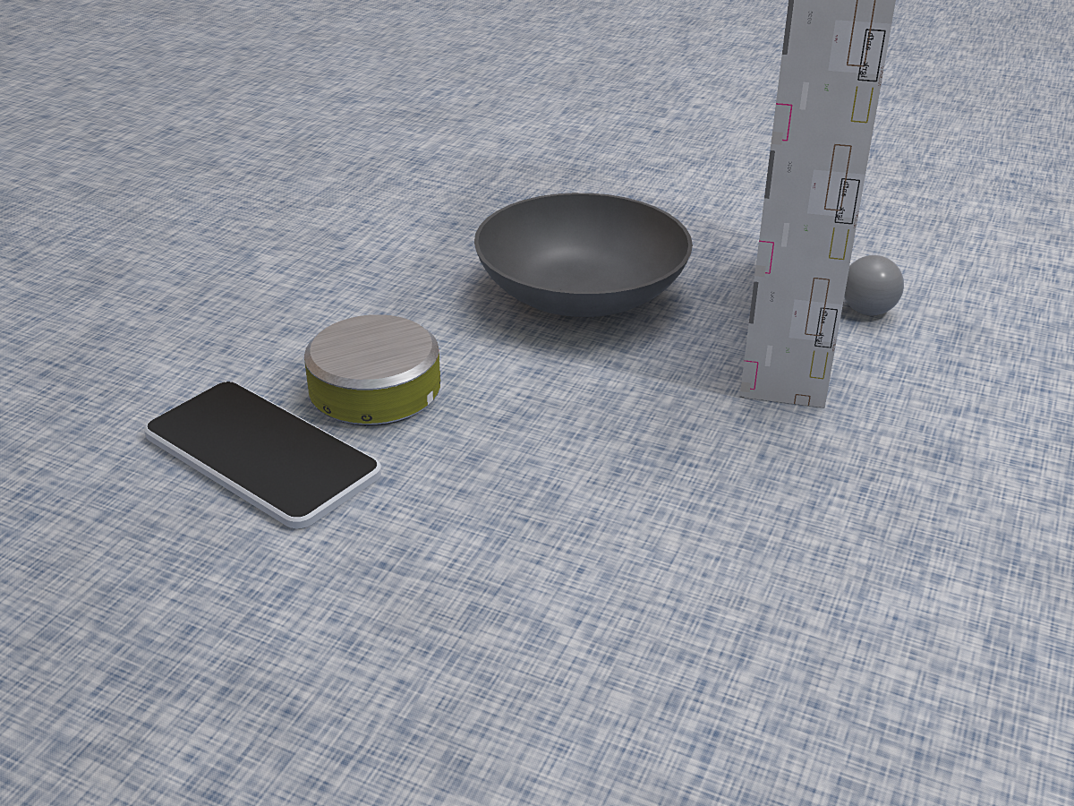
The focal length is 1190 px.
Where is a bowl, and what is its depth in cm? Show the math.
Location: (583, 252)
Opposite edges: (478, 254), (690, 254)
Size in pixels = 690 - 478 = 212 px
True size ≈ 15.3 cm
Depth = focal length * true size / size in pixels = 1190 * 15.3 / 212 = 85.9 cm
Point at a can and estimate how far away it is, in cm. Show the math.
Location: (372, 370)
Opposite edges: (307, 376), (438, 363)
Size in pixels = sqrt((438 - 307)^2 + (376 - 363)^2) = 132 px
True size ≈ 8.2 cm
Depth = focal length * true size / size in pixels = 1190 * 8.2 / 132 = 73.9 cm
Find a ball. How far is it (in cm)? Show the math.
Location: (873, 285)
Opposite edges: (870, 314), (880, 255)
Size in pixels = sqrt((880 - 870)^2 + (314 - 255)^2) = 60 px
True size ≈ 4.2 cm
Depth = focal length * true size / size in pixels = 1190 * 4.2 / 60 = 83.3 cm
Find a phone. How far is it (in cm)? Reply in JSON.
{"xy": [264, 453], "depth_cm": 70.9}
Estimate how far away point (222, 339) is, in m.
0.828
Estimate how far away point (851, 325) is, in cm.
84.7
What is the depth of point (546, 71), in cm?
127.1
